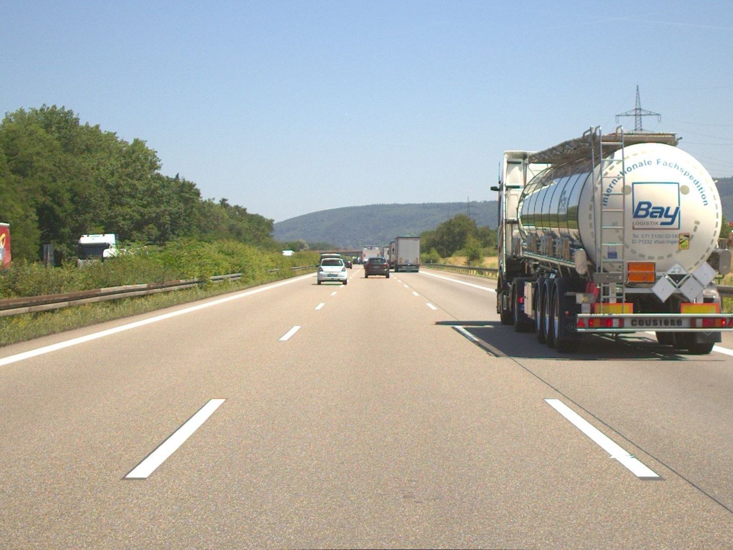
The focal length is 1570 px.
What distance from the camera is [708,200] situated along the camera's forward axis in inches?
870

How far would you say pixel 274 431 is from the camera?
45.7 ft

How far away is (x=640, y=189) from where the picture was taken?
872 inches

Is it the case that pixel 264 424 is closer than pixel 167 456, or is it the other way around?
pixel 167 456

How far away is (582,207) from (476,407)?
373 inches

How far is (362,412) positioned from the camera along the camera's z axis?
1544cm

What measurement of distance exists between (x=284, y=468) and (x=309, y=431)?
2.51 m

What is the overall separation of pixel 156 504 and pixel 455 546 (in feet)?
7.64

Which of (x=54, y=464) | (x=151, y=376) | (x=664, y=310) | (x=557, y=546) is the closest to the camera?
(x=557, y=546)

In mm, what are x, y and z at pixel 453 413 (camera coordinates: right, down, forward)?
(857, 1354, 15447)

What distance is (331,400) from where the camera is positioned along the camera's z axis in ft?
55.0

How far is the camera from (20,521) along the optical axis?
30.1ft

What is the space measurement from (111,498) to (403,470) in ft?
7.24

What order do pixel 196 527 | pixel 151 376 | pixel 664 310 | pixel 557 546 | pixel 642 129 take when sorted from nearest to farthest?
pixel 557 546 < pixel 196 527 < pixel 151 376 < pixel 642 129 < pixel 664 310

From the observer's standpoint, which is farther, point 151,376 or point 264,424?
point 151,376

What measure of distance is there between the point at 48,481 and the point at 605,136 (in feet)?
47.8

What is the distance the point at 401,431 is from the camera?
45.2 feet

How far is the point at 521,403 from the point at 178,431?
13.6 ft

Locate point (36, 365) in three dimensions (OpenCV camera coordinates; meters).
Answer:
(-4.56, 1.25, 21.77)

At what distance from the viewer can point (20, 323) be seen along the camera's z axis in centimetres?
2785

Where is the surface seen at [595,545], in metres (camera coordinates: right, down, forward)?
(1.23, 1.44, 8.41)

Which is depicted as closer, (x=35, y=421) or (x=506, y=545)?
(x=506, y=545)

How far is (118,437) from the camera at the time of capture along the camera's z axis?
13317 mm
